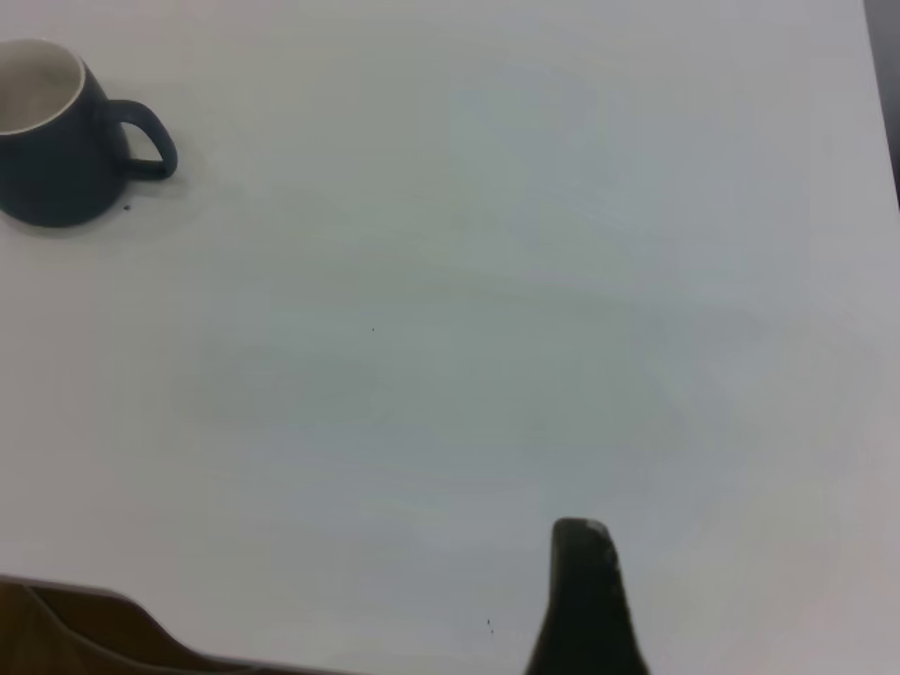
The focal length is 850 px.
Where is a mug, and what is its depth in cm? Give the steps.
Pixel: (66, 165)
Opposite edges: (88, 68), (88, 220)
Apparent size = 220 - 68 = 152 px
True size ~ 9.8 cm
Depth = focal length * true size / apparent size = 850 * 9.8 / 152 = 54.8 cm
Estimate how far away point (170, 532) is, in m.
0.467
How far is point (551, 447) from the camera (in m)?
0.495
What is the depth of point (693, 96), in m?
0.632
